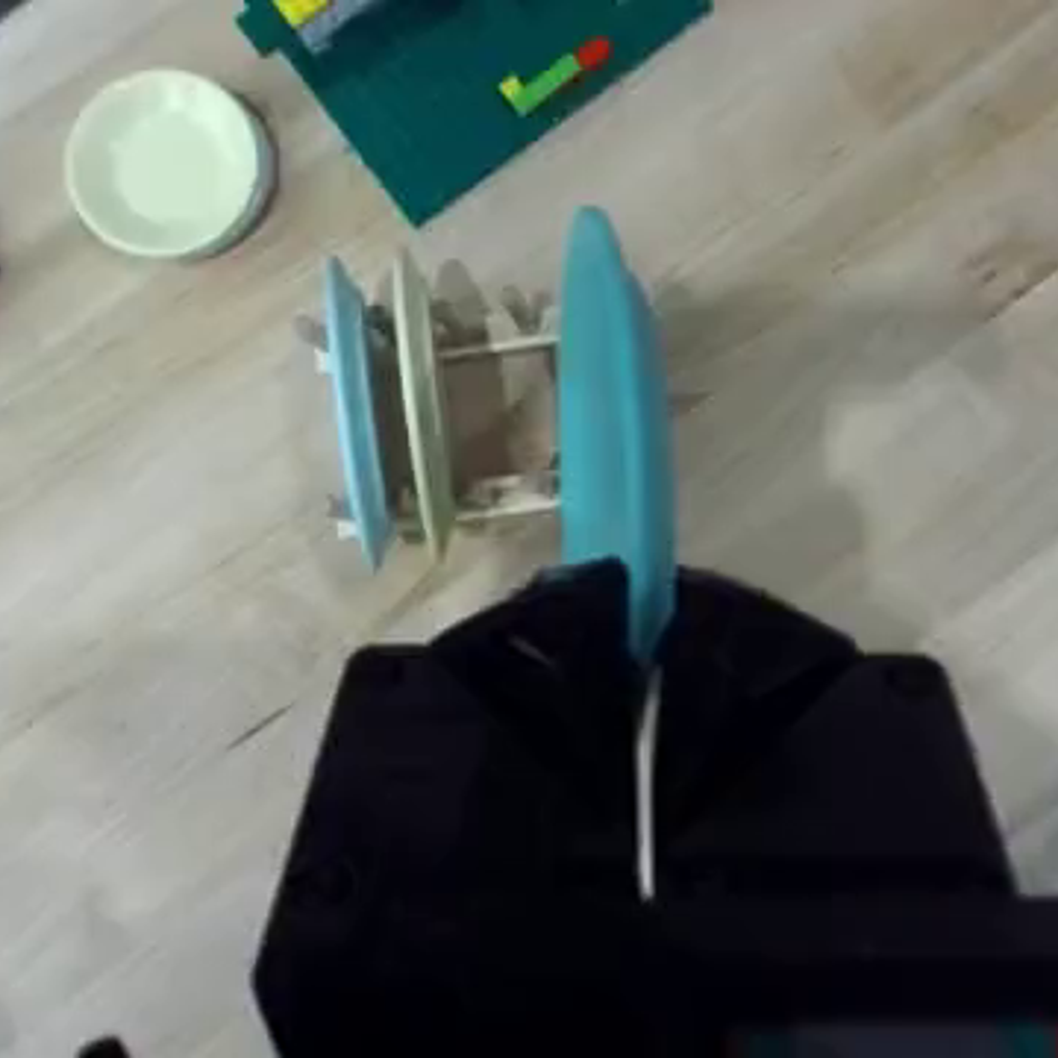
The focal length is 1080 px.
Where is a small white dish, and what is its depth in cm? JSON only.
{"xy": [171, 163], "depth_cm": 44.9}
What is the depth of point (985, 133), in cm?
46.1
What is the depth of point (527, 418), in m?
0.456
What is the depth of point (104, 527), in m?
0.457
